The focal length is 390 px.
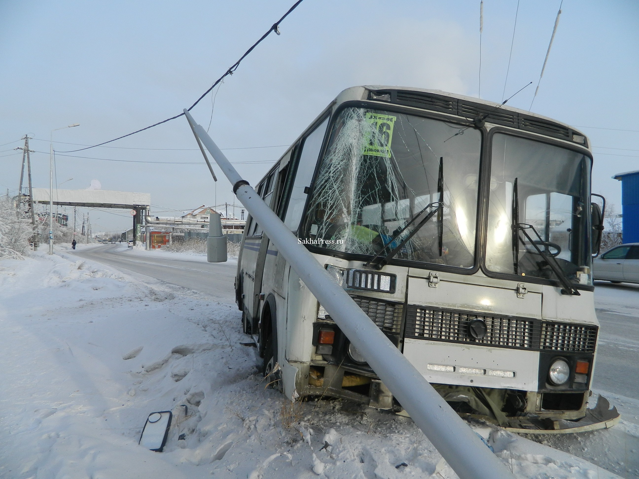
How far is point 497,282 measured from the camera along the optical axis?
302 cm

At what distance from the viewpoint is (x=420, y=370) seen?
9.52ft

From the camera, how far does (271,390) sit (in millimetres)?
3893

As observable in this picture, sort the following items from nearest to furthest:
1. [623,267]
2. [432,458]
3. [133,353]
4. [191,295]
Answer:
[432,458]
[133,353]
[191,295]
[623,267]

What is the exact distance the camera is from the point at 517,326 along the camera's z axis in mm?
2975

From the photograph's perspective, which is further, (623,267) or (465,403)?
(623,267)

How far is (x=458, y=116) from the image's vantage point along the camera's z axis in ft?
10.5

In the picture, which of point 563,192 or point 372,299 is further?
point 563,192

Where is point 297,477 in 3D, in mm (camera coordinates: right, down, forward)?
(-136, 1505, 2449)

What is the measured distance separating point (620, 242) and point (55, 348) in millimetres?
28019

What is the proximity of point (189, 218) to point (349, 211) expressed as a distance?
78106mm

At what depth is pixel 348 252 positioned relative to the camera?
2955 mm

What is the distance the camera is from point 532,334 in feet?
9.84

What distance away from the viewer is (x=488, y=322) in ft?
9.57

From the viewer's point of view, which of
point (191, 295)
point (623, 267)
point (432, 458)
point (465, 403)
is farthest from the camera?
point (623, 267)

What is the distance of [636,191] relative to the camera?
70.5 ft

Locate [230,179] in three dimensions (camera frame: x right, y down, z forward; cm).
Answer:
(-48, -32, 209)

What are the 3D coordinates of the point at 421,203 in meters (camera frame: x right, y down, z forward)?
(0.80, -0.28, 3.03)

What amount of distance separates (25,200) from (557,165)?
3719 cm

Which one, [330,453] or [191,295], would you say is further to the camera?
[191,295]

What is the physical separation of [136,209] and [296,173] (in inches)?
2134

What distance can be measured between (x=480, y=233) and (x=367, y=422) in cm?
182

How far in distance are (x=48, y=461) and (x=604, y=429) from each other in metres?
4.44
